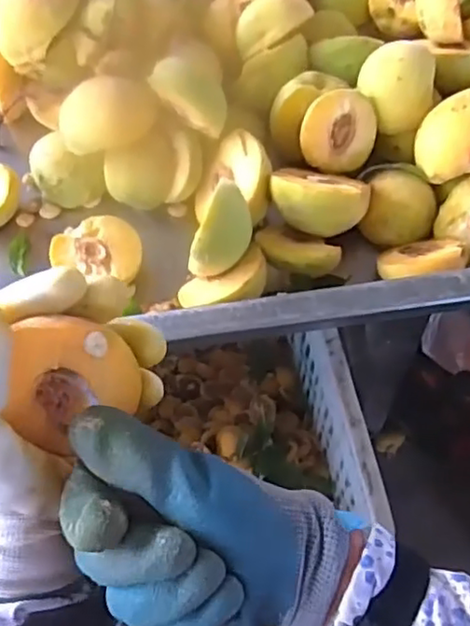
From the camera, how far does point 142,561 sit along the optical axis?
10.06 inches

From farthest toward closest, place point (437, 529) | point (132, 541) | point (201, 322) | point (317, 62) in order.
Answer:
point (437, 529)
point (317, 62)
point (201, 322)
point (132, 541)

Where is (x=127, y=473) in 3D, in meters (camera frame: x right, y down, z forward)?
(-0.047, 0.070, 0.273)

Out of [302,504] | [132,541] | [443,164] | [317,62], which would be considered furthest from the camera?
[317,62]

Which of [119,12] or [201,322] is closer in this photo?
[201,322]

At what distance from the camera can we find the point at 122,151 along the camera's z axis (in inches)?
18.21

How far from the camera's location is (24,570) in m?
0.293

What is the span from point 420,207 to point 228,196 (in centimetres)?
14.3

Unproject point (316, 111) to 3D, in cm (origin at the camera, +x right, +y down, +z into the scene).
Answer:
(5.5, -13.5, 44.1)

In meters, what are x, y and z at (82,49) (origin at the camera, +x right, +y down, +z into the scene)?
(-0.107, -0.183, 0.465)

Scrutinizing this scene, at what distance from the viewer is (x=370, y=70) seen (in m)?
0.467

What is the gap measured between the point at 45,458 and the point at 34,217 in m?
0.250

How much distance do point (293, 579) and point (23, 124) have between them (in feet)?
1.423

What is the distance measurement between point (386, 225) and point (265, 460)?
0.290 m

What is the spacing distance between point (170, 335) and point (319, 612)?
18.0 centimetres

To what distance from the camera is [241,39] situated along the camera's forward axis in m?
0.482

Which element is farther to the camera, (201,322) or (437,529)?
(437,529)

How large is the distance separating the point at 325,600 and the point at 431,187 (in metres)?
0.296

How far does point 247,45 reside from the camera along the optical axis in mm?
482

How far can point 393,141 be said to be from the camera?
1.581ft

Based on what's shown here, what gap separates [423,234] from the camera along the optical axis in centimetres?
44.8

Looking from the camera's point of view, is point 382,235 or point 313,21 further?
point 313,21

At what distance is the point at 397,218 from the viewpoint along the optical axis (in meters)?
0.439
